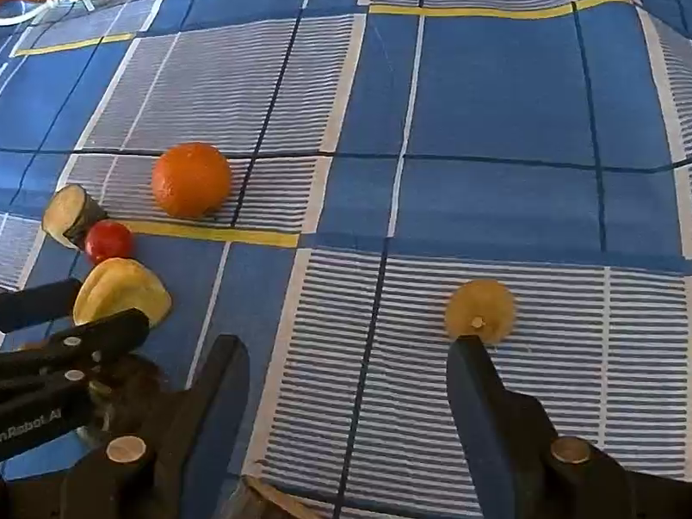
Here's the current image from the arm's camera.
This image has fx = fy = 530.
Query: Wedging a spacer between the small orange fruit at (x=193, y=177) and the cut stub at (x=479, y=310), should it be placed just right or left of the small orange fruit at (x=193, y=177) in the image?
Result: right
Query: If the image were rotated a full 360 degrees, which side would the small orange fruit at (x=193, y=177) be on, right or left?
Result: left
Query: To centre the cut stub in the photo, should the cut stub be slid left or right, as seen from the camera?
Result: left
